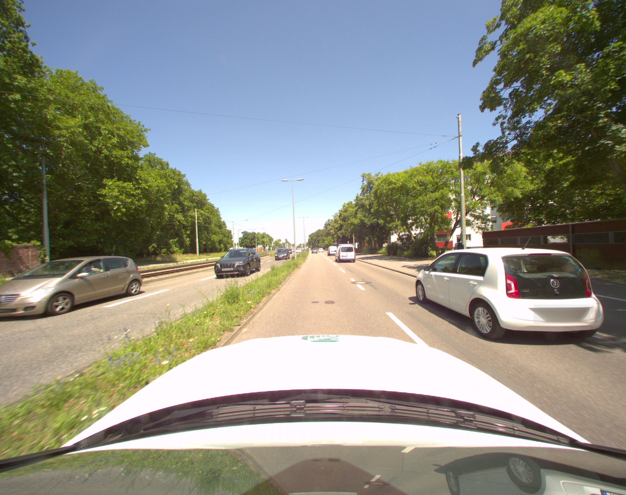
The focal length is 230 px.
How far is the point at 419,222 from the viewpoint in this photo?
84.6ft

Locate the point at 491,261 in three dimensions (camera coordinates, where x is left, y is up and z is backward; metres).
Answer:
(-2.93, -0.25, -3.94)

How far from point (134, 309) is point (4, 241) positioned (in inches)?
813

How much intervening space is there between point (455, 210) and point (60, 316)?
69.9 ft

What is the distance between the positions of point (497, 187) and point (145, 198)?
34.1 m

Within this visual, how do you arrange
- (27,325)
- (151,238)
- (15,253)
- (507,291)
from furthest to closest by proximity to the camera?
(151,238), (15,253), (27,325), (507,291)

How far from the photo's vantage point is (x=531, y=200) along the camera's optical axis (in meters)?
24.2

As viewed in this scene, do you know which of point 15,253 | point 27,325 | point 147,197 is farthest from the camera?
point 147,197

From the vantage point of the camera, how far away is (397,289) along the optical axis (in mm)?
8235

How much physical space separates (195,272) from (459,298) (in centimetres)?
1858

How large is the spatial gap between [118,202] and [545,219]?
42422 millimetres

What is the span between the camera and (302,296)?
23.9 feet

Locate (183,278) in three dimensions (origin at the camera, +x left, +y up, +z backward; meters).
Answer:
(8.56, -2.03, -15.02)

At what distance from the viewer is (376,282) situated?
977 cm

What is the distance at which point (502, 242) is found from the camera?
18197mm

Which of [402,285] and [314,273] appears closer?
[402,285]

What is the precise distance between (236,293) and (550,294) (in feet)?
19.3

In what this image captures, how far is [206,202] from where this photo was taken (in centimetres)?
5581

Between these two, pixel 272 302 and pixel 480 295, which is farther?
pixel 272 302

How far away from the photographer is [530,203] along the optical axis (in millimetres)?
26184

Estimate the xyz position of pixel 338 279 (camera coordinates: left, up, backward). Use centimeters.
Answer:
(-102, -157, -1108)

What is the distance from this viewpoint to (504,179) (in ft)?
57.3

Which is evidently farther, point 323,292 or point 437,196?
point 437,196
